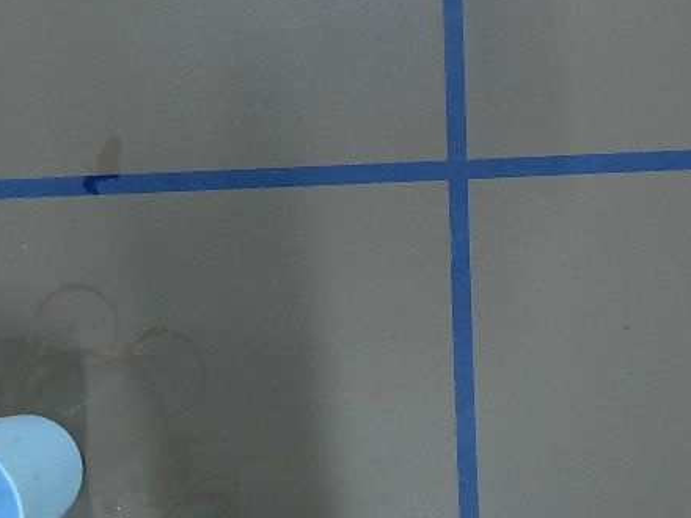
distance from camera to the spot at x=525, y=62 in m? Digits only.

0.366

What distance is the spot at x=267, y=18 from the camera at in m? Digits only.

0.374

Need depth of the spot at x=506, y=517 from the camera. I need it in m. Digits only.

0.367

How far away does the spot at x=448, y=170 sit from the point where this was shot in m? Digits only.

0.368

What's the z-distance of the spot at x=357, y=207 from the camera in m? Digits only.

0.371

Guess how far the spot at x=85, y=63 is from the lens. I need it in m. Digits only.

0.380

